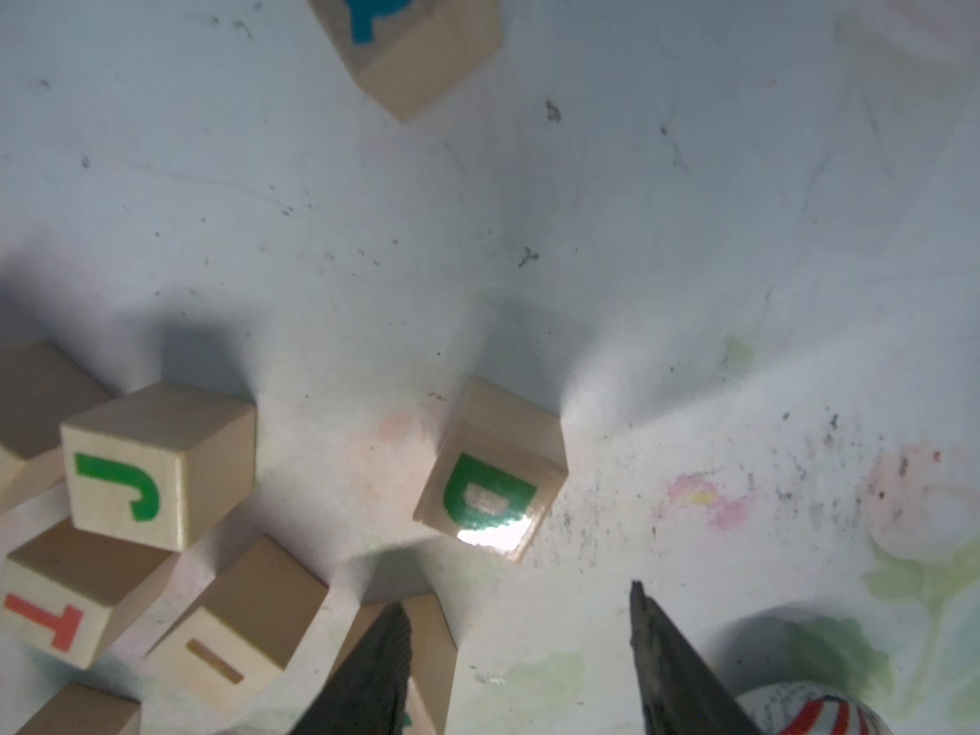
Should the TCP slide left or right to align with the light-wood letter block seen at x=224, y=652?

Left!

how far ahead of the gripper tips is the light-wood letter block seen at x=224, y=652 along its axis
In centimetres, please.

About 1.0 centimetres.

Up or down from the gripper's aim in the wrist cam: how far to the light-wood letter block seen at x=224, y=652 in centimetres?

Shift 3.1 centimetres down to line up.

